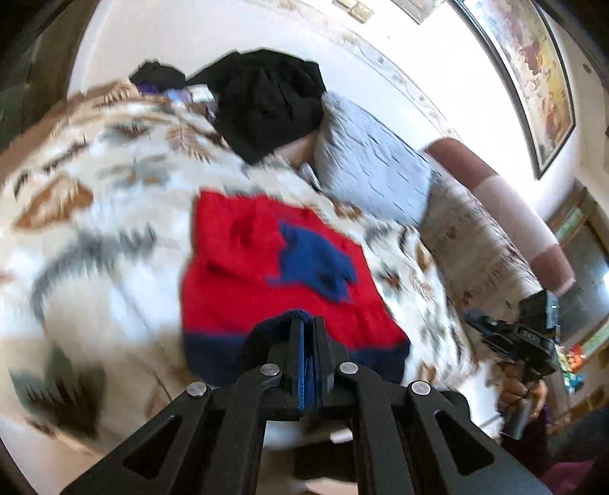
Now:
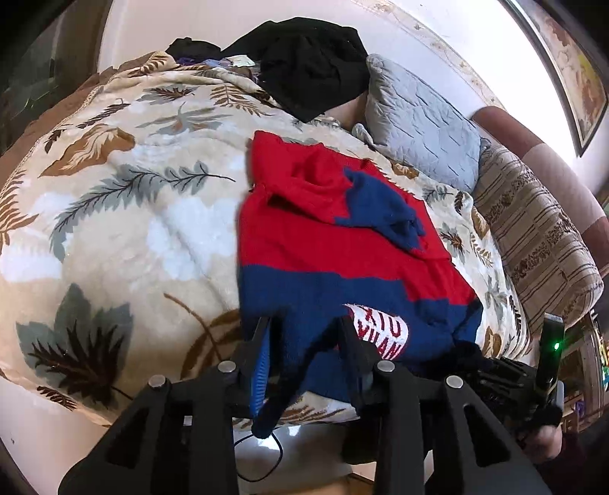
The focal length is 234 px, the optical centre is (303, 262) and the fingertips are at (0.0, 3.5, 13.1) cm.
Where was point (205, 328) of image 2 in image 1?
[160, 383]
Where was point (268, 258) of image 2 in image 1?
[205, 326]
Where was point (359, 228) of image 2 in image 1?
[291, 285]
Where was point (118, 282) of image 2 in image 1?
[90, 343]
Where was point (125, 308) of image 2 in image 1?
[98, 366]
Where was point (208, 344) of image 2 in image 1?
[163, 394]
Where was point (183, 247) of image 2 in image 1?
[137, 315]
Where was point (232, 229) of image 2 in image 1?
[176, 297]
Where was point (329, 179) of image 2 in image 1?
[264, 239]
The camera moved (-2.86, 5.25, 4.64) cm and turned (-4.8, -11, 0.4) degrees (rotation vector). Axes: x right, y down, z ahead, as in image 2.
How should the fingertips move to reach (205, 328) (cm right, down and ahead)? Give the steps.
Same point in image 1: (160, 383)
Lens distortion: too large to triangulate
Depth ≈ 16.4 cm
Right of the camera ≈ -7.6 cm
Down from the camera ≈ 5.1 cm
Offset = (right, down, depth) - fingertips = (-7.6, 5.1, 16.4) - (0.0, 3.5, 13.1) = (-7.6, 1.6, 3.3) cm
Between the fingers? no
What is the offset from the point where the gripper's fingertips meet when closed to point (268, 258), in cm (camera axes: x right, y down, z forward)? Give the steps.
Same point in image 1: (205, 326)
Lens distortion: too large to triangulate
Depth ≈ 21.1 cm
Right of the camera = (x - centre x) × depth / focal length = (268 - 303) × 21.1 / 234 = -3.2 cm
Down from the camera = (y - centre y) × depth / focal length = (258 - 262) × 21.1 / 234 = -0.4 cm
Offset = (right, down, depth) - fingertips = (-3.2, -0.4, 21.1) - (0.0, 3.5, 13.1) = (-3.2, -3.9, 8.0) cm
Between the fingers? no
